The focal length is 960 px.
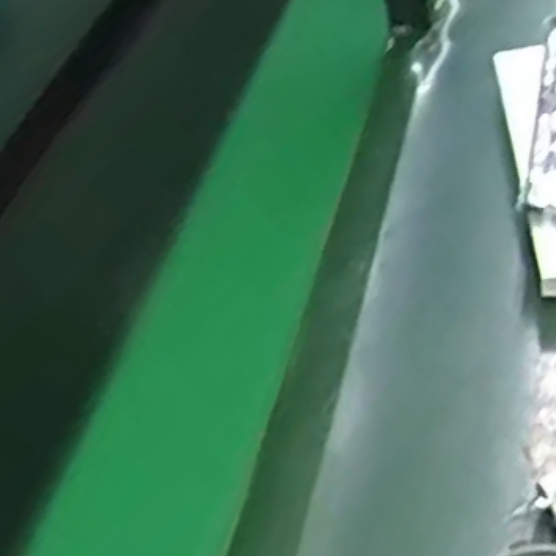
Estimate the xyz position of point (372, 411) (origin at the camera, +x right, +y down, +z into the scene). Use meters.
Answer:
(0.062, 0.087, 0.630)

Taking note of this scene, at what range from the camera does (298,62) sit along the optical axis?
953mm

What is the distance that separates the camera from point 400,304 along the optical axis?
681 millimetres

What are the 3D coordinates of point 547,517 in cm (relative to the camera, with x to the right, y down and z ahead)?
(14.7, 13.1, 51.7)

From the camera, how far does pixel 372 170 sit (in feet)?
2.539

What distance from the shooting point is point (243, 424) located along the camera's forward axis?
63.2 cm

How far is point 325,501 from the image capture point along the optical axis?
1.930 feet

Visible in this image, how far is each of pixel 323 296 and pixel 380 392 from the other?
0.315 feet

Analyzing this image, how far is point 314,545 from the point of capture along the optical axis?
570mm

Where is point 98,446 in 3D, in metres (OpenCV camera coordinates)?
(-0.111, 0.106, 0.644)

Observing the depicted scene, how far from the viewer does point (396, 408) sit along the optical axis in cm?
63.3

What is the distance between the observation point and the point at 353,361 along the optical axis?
0.658 metres

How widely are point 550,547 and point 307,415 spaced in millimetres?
186

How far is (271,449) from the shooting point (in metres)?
0.614
